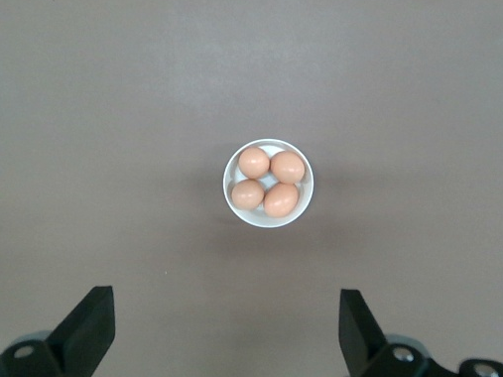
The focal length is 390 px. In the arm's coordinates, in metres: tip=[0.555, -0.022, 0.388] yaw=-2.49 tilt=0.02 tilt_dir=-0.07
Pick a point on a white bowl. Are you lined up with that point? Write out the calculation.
White bowl: pixel (268, 183)
Spot straight below the gripper: (249, 177)
Gap right in the image ≈ 0.025 m
Gap up in the image ≈ -0.012 m
Image right, in the arm's axes = (cos(yaw), sin(yaw)) = (cos(-2.49), sin(-2.49)) = (-0.795, -0.606)
Image up, in the arm's axes = (-sin(yaw), cos(yaw)) = (0.606, -0.795)
Move = gap right * image right + gap up * image up = 0.025 * (-0.795, -0.606) + (-0.012) * (0.606, -0.795) = (-0.027, -0.006) m
New position = tip + move = (0.555, -0.022) + (-0.027, -0.006) = (0.528, -0.028) m
Distance to move = sqrt((-0.027)^2 + (-0.006)^2) = 0.028 m
Lined up (within 0.02 m)? 0.028 >= 0.02, so no
